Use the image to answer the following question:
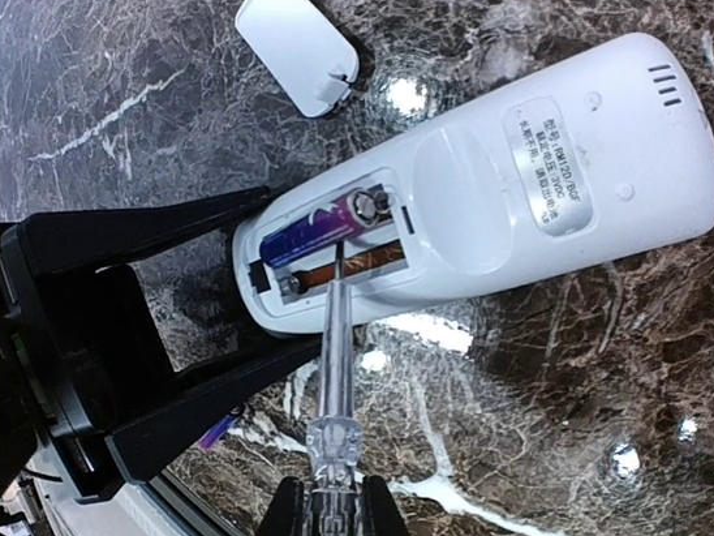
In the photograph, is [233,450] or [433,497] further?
[233,450]

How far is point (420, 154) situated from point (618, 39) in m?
0.05

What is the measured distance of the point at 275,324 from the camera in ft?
0.45

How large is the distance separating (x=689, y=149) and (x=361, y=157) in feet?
0.25

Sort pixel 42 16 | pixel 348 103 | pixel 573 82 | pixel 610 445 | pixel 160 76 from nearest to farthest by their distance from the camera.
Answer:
pixel 573 82 → pixel 610 445 → pixel 348 103 → pixel 160 76 → pixel 42 16

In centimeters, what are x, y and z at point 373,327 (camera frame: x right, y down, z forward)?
(0.5, 1.9, 14.1)

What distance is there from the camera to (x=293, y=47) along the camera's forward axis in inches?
5.18

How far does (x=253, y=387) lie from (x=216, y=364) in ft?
0.12

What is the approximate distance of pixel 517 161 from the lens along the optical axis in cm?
8.5

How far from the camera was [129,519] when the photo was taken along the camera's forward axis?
34.4 centimetres

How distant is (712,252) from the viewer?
8.1cm

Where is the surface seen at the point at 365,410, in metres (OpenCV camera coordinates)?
(0.003, 0.049, 0.149)

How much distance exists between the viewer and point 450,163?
94 millimetres

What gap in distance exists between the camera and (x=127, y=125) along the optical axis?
0.683 ft

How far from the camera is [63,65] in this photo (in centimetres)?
25.6

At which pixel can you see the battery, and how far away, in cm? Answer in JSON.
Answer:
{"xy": [318, 231], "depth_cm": 11.8}

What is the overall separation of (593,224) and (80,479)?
0.17 metres

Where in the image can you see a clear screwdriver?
(340, 359)

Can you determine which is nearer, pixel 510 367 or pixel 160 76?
pixel 510 367
